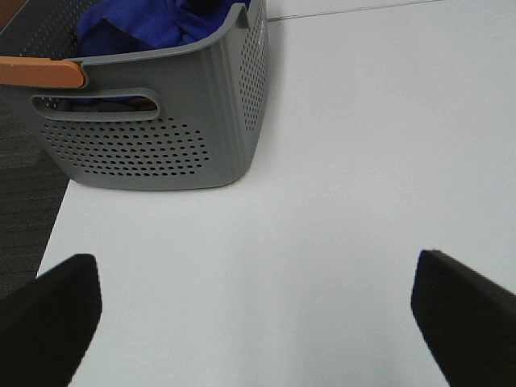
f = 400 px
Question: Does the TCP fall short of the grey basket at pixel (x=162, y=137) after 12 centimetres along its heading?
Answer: yes

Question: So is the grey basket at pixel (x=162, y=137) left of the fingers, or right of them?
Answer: From what I can see, left.

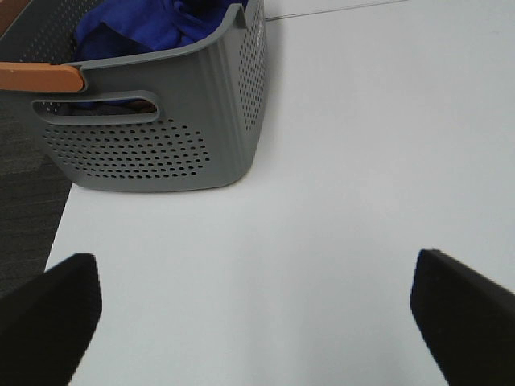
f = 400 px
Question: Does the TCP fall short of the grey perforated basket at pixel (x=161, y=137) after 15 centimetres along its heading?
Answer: yes

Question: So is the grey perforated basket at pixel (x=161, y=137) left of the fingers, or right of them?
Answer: From what I can see, left.

